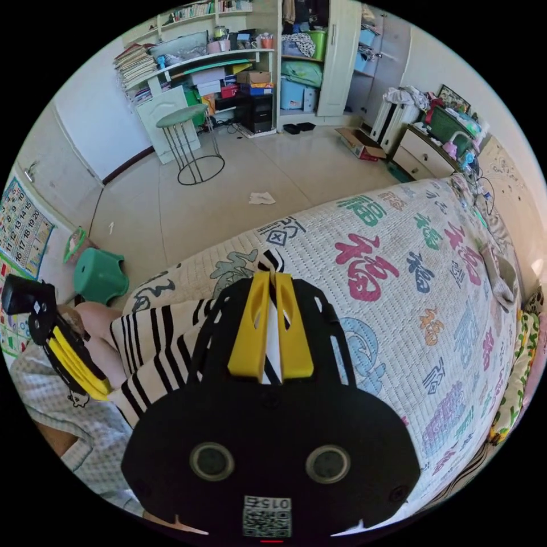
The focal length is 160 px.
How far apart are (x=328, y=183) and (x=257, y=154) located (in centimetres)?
59.5

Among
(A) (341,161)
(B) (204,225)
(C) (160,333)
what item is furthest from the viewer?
(A) (341,161)

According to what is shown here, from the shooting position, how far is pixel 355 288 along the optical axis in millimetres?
211

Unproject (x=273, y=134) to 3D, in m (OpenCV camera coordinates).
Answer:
(0.006, -1.315, 1.138)

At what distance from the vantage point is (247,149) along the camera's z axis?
3.401ft

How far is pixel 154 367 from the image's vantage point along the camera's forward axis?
0.151 meters

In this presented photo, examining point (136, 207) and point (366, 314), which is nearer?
point (366, 314)

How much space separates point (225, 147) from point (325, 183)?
911 millimetres

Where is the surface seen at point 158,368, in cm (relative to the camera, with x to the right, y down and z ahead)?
(-14.5, 11.6, 15.1)

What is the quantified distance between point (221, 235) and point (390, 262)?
2.361 feet

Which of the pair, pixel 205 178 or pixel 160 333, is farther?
pixel 205 178

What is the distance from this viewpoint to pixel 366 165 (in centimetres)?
100.6

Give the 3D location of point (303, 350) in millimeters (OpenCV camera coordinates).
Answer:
(14, 32, 65)

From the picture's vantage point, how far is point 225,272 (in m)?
0.206

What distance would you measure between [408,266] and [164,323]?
0.393 meters

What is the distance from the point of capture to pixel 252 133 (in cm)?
109.8

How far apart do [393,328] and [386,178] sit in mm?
1392

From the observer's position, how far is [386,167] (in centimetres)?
102.1

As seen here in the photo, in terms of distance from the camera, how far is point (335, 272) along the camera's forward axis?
0.715 ft

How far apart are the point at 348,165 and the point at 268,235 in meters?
1.244

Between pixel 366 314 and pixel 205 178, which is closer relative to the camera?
pixel 366 314

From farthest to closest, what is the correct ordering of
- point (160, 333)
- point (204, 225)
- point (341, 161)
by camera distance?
point (341, 161)
point (204, 225)
point (160, 333)

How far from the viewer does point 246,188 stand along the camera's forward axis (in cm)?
86.6
